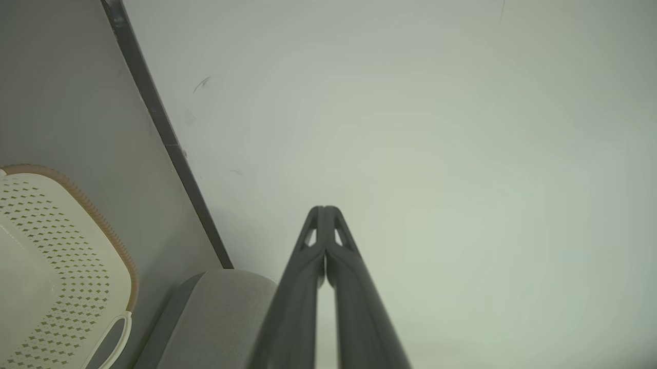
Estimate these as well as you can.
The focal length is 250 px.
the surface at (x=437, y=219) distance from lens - 61.8cm
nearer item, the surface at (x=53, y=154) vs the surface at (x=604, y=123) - the surface at (x=53, y=154)
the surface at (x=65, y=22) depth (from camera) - 41.6cm
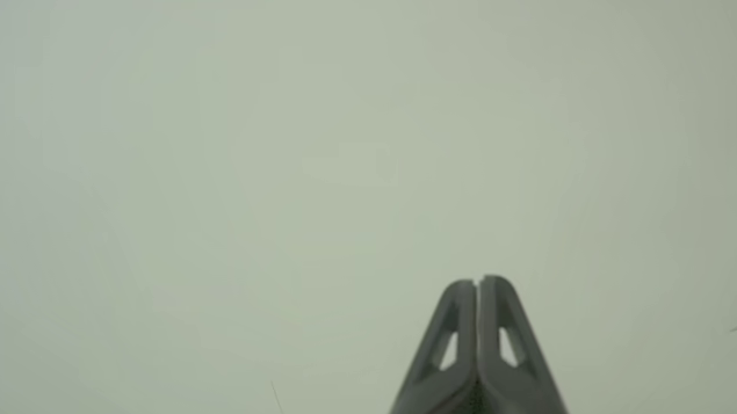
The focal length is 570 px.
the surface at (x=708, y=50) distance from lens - 65.2cm
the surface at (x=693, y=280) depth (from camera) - 73.7cm
